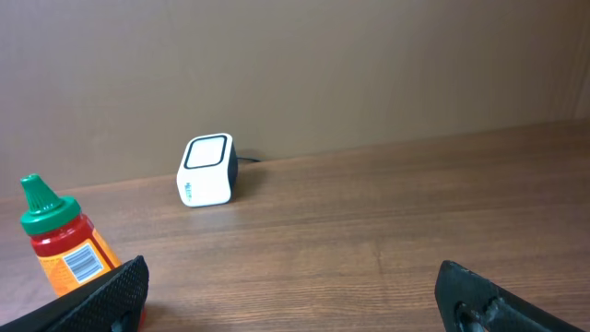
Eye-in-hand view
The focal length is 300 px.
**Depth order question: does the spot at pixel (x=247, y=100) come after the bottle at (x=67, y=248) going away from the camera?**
yes

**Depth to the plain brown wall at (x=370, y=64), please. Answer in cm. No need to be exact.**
about 55 cm

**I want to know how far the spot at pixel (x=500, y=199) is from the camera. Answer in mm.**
about 404 mm

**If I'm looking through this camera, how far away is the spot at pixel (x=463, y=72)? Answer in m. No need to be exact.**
about 0.56 m

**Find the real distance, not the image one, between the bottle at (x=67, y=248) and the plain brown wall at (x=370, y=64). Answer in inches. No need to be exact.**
about 21 in

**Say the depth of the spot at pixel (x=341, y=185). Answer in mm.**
about 504 mm

